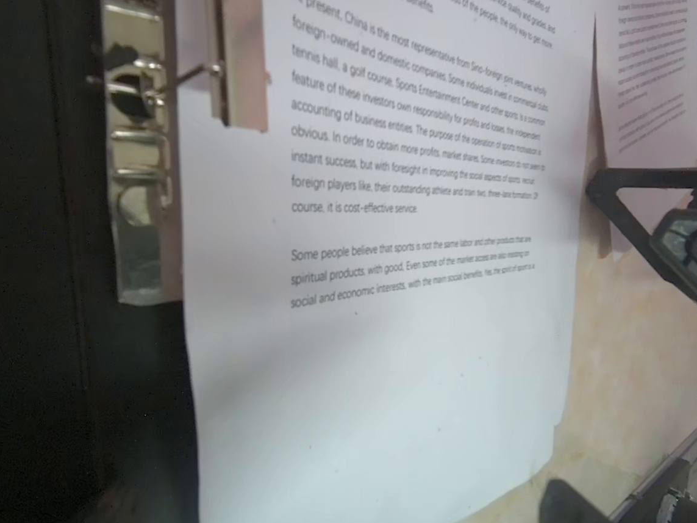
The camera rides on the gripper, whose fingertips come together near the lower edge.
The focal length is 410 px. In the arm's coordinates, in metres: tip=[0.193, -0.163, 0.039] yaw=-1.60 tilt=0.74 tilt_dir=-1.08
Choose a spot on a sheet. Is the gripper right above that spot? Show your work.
Sheet: at (379, 226)
Where the gripper would land: (259, 443)
Gap right in the picture ≈ 0.045 m
Gap up in the picture ≈ 0.057 m
Picture right, in the arm's axes = (cos(yaw), sin(yaw)) = (cos(-1.60), sin(-1.60)) = (-0.029, -1.000)
Picture up, in the arm's axes = (-sin(yaw), cos(yaw)) = (1.000, -0.029)
Move = gap right · picture right + gap up · picture up = 0.045 · (-0.029, -1.000) + 0.057 · (1.000, -0.029) = (0.056, -0.047) m
Target = tip + move = (0.193, -0.163) + (0.056, -0.047) = (0.249, -0.210) m
Length of the move = √(0.056² + (-0.047)²) = 0.073 m
Lined up (within 0.02 m)? 0.073 ≥ 0.02, so no
